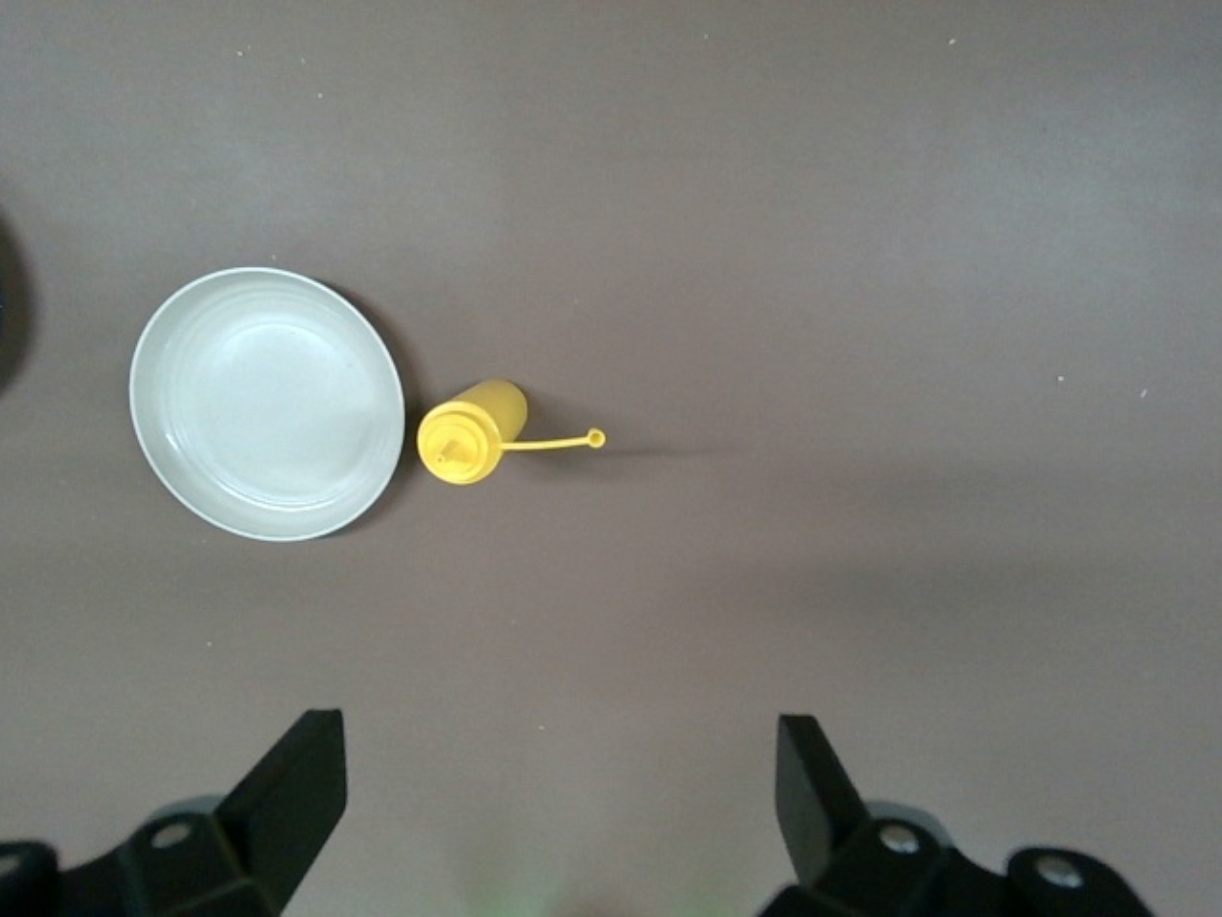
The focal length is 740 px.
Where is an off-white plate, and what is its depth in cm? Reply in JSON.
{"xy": [264, 392], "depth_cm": 54.2}
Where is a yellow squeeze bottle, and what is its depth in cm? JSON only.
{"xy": [468, 430], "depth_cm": 40.3}
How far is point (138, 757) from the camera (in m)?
0.617
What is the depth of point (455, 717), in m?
0.608
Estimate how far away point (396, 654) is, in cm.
59.6
